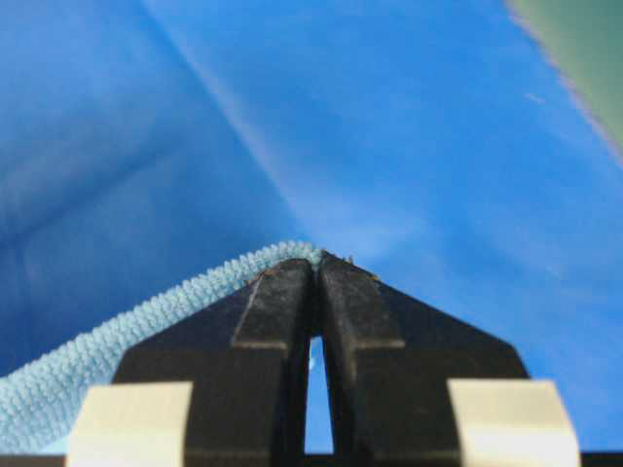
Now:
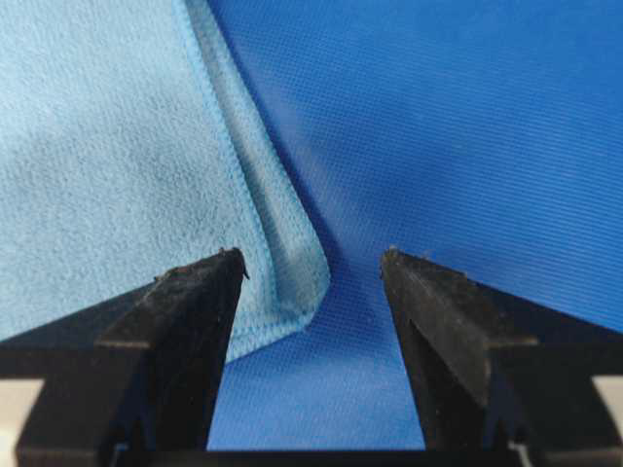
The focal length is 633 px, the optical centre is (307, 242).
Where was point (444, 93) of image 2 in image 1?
[297, 79]
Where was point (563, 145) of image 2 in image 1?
[375, 104]
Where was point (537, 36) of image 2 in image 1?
[351, 38]
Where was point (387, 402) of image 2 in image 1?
hidden
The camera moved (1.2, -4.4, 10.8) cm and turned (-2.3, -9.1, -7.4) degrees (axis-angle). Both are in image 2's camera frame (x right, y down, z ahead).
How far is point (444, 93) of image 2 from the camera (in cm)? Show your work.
Same point in image 1: (297, 79)
Lens distortion: small
Corrected for the turn = (297, 79) rotated by (2.3, 9.1, 7.4) degrees = (422, 56)
Disparity in y = 56 - 93 = -37 px
Pixels from centre = 56 - 242 = -186 px
Depth = (focal length · move down - pixels from centre · move ahead) / disparity = (633 · (-4.4) - (-186) · 10.8) / (-37) = (-2785.2 - (-2008.8)) / (-37) = -776.4 / (-37) = 21.0 cm
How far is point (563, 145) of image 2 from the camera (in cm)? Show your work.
Same point in image 1: (375, 104)
Lens distortion: small
Corrected for the turn = (375, 104) rotated by (2.3, 9.1, 7.4) degrees = (500, 89)
Disparity in x = 500 - 563 = -63 px
Pixels from centre = 500 - 307 = 193 px
Depth = (focal length · move right - pixels from centre · move ahead) / disparity = (633 · 1.2 - 193 · 10.8) / (-63) = (759.6 - 2084.4) / (-63) = -1324.8 / (-63) = 21.0 cm
